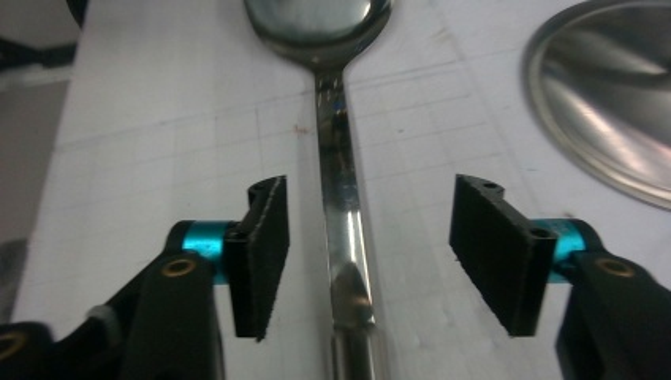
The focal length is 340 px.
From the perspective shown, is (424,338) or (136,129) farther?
(136,129)

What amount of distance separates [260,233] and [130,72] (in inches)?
8.33

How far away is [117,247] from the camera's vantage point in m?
0.169

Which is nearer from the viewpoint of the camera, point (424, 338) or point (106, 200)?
point (424, 338)

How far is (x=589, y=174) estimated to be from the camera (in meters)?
0.161

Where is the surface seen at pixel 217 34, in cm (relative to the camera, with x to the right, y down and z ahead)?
(-8.1, -10.8, 23.6)

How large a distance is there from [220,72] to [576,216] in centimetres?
21.1

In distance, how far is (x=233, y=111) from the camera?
20.2 cm

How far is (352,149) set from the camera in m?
0.179

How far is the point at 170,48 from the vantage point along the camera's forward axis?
0.769 feet

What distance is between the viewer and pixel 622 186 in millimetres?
155

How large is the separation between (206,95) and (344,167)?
103mm

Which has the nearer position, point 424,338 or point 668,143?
point 424,338

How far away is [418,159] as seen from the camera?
0.571 feet

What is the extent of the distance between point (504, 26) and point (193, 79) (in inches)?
7.78

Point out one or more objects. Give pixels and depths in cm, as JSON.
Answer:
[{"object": "ladle", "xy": [341, 197], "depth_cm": 16.4}]

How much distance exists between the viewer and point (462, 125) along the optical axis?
18.1 centimetres

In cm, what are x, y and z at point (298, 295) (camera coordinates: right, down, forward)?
(-1.5, 4.5, 14.9)
